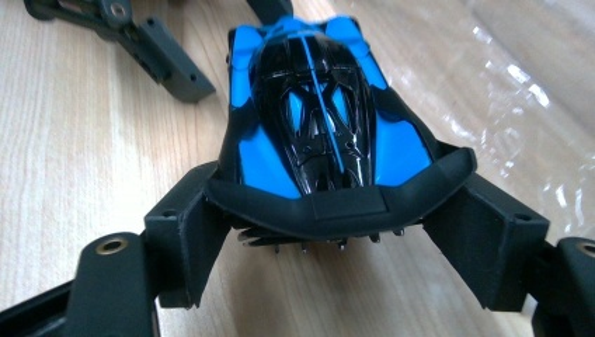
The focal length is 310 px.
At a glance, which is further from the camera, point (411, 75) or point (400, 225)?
point (411, 75)

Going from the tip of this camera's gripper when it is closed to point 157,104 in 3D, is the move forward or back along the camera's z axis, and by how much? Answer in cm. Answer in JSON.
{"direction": "forward", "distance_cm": 4.4}

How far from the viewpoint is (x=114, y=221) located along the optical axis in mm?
123

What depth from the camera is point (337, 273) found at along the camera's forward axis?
0.398 feet

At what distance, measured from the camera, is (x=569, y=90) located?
0.656 ft

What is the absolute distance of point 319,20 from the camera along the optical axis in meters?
0.21

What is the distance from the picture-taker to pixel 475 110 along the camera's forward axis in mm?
180

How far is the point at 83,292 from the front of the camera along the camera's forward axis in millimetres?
52

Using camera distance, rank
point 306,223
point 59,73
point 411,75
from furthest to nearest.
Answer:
point 411,75 → point 59,73 → point 306,223

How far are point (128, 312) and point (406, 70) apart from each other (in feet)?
0.63

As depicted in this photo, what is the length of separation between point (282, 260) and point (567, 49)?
26.3 cm

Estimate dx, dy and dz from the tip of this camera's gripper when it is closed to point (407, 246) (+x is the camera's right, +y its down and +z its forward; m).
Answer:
(0.039, 0.027, 0.018)

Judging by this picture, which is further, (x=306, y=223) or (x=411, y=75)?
(x=411, y=75)

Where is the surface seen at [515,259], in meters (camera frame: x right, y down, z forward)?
(0.049, 0.020, 0.068)

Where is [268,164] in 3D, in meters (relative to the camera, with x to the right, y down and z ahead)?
(-0.008, -0.001, 0.084)

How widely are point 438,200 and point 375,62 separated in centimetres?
6.3

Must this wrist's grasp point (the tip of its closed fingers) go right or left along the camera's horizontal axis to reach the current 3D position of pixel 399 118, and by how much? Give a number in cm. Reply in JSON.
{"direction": "right", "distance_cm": 2.2}

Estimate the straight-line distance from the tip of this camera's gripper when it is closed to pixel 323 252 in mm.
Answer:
31

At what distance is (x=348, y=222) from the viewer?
0.07 m

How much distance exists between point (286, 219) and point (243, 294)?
6.0cm

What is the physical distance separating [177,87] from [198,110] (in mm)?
18

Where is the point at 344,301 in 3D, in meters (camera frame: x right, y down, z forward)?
(0.018, 0.051, 0.116)

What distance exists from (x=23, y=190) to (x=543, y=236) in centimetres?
17.7

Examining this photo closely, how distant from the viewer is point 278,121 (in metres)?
0.09

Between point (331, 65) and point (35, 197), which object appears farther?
point (35, 197)

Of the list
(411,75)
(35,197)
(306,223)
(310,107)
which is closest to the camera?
(306,223)

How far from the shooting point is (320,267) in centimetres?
12.2
